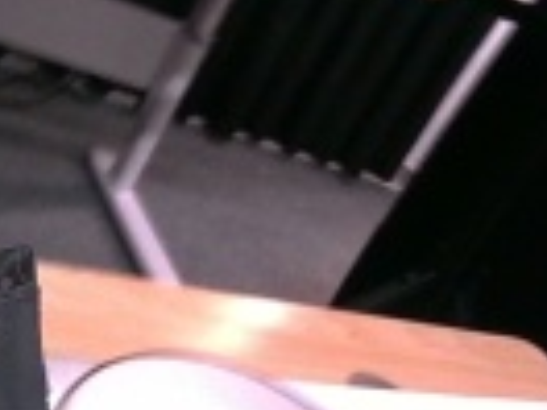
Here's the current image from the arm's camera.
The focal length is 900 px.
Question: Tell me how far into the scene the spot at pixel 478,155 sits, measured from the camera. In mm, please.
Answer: About 1581 mm

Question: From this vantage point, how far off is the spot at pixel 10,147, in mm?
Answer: About 1951 mm

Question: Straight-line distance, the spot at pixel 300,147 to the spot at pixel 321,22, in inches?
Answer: About 16.2 in

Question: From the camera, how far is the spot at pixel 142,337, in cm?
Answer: About 44.8 cm

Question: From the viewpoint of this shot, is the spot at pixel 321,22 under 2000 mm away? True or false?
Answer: False

